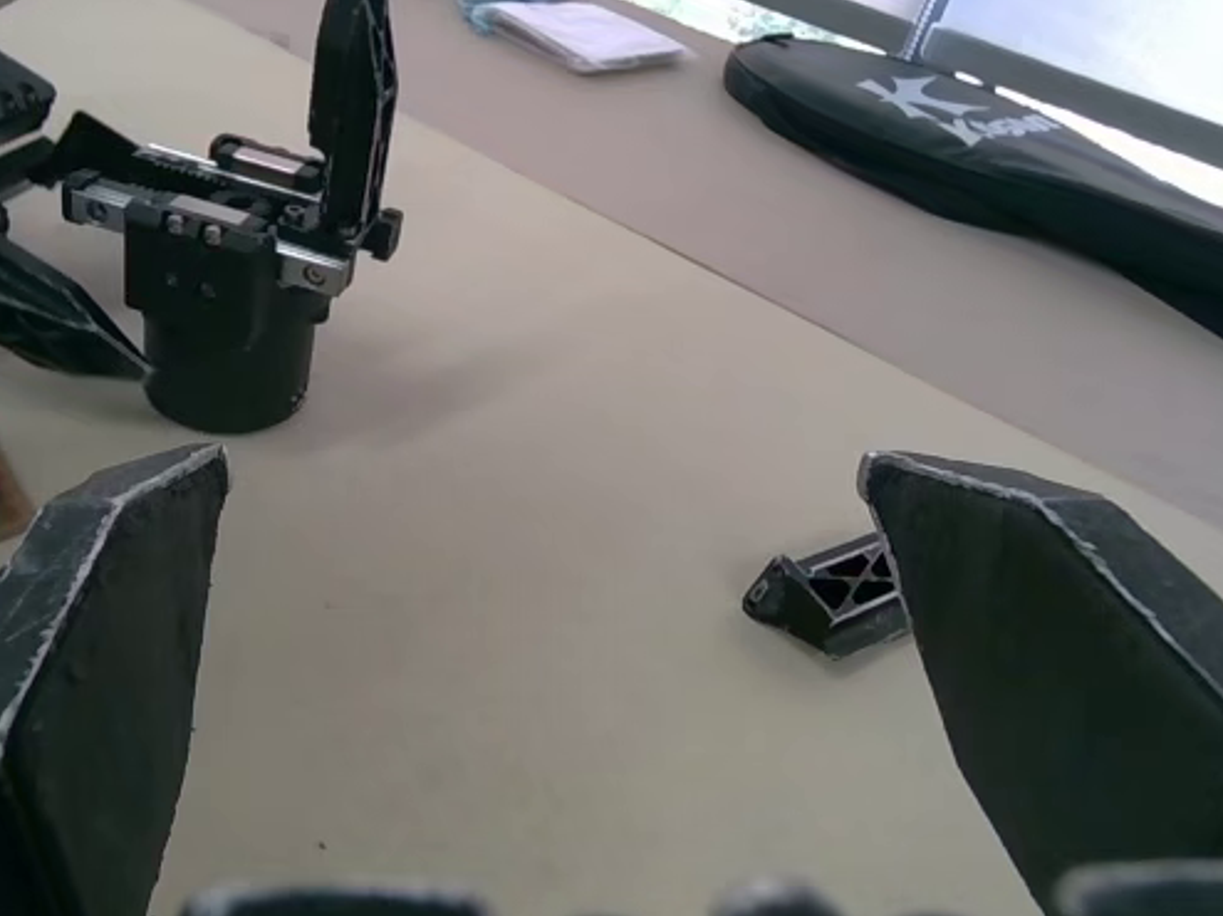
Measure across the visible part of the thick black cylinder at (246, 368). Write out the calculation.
Real size ≈ 4.5 cm
Opposite edges: (148, 381), (310, 360)
Size in pixels = √((310 - 148)² + (381 - 360)²) = 163 px
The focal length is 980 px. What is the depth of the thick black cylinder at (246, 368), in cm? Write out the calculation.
Distance = focal length × real size / size in pixels = 980 × 4.5 / 163 = 27.1 cm
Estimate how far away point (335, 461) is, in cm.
27.1
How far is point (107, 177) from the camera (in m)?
0.266
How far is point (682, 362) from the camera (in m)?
0.361
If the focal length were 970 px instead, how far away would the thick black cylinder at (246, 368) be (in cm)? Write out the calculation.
Distance = focal length × real size / size in pixels = 970 × 4.5 / 163 = 26.8 cm
